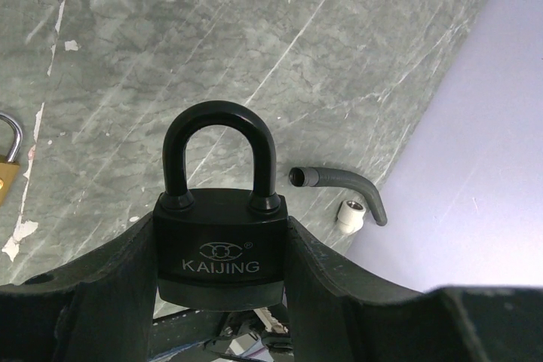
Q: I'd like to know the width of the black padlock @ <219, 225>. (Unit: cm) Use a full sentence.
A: The true width of the black padlock @ <219, 225> is 5.2 cm.
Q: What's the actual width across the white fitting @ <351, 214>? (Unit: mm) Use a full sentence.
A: The estimated width of the white fitting @ <351, 214> is 43 mm.
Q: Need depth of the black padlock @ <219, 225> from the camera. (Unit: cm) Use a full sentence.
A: The distance from the camera to the black padlock @ <219, 225> is 12.1 cm.
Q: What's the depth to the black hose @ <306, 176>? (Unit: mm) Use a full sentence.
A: Seen from the camera, the black hose @ <306, 176> lies at a depth of 379 mm.
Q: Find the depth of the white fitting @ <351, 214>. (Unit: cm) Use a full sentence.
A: The distance between the lens and the white fitting @ <351, 214> is 52.6 cm.
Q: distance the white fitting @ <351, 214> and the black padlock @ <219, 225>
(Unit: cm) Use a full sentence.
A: The direct distance between the white fitting @ <351, 214> and the black padlock @ <219, 225> works out to 44.9 cm.
